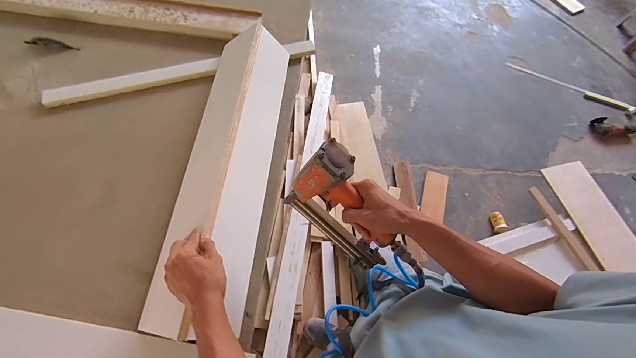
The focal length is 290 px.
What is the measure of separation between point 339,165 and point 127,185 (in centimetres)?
54.3

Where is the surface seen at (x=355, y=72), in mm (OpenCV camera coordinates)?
(245, -694, 1886)

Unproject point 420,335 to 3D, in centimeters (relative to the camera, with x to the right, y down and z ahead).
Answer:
(13.7, 20.8, 38.4)

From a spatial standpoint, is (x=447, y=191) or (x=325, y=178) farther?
(x=447, y=191)

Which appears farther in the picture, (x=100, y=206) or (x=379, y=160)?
(x=379, y=160)

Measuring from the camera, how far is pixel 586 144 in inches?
71.30

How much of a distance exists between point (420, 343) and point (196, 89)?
0.759 meters

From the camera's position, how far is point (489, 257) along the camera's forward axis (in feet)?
1.370

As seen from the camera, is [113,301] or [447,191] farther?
[447,191]

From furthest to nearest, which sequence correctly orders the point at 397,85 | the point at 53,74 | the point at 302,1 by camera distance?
the point at 397,85, the point at 302,1, the point at 53,74

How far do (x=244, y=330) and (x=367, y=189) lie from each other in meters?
0.359

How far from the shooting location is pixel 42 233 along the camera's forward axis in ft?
2.018

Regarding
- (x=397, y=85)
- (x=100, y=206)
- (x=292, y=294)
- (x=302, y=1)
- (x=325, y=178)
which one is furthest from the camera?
(x=397, y=85)

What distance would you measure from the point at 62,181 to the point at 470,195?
1.721 m

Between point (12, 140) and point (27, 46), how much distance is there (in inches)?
12.15

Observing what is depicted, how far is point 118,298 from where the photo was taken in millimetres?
560

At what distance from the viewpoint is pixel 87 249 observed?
607mm

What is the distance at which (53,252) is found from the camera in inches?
23.60

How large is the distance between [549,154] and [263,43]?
189.1 cm

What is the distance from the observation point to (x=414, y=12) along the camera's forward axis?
7.152 ft

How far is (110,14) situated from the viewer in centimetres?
87.8

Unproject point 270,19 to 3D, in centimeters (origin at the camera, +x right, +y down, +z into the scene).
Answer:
(-14.9, -50.4, 91.1)

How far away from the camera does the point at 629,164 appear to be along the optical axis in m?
1.781
